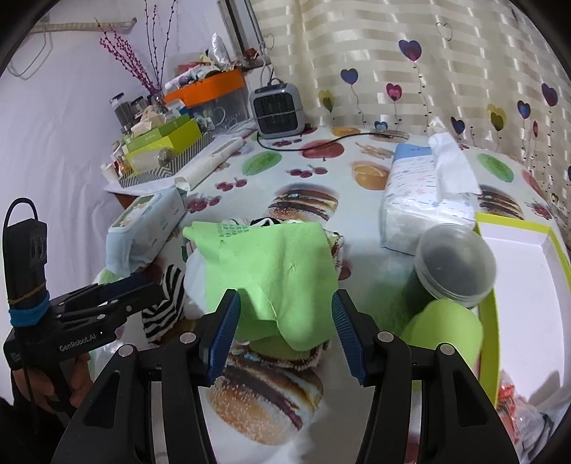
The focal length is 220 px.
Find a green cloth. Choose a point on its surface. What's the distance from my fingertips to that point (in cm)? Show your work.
Where the fingertips would meet: pixel (285, 300), depth ≈ 12.9 cm
Green cloth: pixel (280, 270), depth ≈ 13.4 cm
Ahead = object depth - fingertip depth = 13.4 - 12.9 = 0.5 cm
Right of the fingertips ≈ -0.3 cm
Down from the fingertips ≈ -1.8 cm
Straight-line distance = √(ahead² + right² + down²) = √(0.5² + (-0.3)² + (-1.8)²) = 1.9 cm
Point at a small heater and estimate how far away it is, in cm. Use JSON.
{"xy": [276, 105], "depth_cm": 43.2}
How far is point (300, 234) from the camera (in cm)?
14.9
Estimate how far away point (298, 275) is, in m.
0.140
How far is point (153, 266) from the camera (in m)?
0.278
